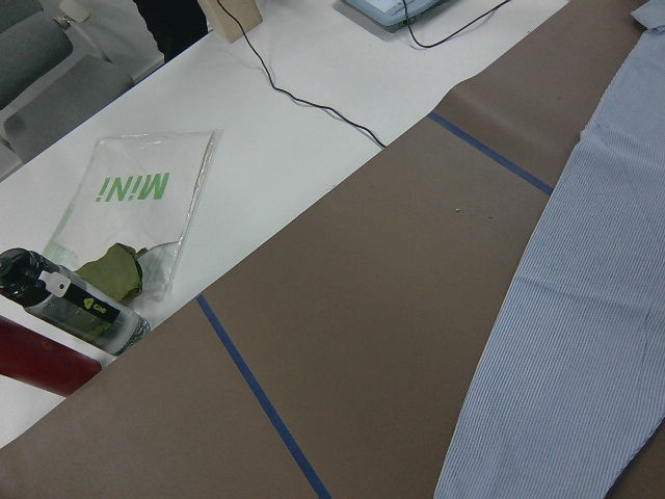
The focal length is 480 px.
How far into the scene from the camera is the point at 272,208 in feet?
2.623

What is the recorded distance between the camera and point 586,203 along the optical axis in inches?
21.18

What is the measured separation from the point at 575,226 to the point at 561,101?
19.1 centimetres

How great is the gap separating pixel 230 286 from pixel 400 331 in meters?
0.228

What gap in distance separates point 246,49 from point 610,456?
0.988 meters

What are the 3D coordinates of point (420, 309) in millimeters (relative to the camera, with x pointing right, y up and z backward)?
(96, -62, -530)

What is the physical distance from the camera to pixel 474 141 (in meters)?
0.625

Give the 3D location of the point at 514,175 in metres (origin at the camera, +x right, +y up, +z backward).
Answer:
(0.219, 0.093, -0.583)

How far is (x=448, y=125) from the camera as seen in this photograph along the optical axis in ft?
2.137

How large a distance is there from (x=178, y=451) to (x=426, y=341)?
294 mm

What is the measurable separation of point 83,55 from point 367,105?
62.57 inches

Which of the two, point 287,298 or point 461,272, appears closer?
point 461,272

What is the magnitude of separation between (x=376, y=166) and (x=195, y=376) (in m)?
0.350

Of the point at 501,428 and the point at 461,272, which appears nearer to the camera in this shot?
the point at 501,428

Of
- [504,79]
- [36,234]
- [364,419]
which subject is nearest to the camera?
[364,419]

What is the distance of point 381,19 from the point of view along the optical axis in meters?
0.934

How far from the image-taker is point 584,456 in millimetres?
417

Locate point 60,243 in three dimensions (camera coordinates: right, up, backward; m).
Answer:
(-0.502, 0.016, -0.890)

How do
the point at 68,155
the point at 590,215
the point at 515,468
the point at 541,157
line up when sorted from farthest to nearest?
the point at 68,155, the point at 541,157, the point at 590,215, the point at 515,468

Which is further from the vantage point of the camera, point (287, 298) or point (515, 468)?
point (287, 298)

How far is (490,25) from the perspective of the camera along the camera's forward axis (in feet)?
2.905

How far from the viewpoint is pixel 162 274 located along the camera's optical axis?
30.98 inches

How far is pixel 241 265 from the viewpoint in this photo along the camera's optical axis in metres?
0.627
